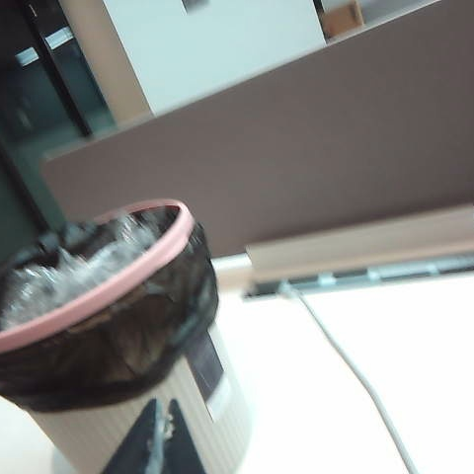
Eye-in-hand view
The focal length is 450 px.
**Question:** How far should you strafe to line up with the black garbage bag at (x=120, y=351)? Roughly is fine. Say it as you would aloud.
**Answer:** Left six centimetres.

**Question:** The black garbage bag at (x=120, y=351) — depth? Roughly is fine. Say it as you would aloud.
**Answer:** Thirty-five centimetres.

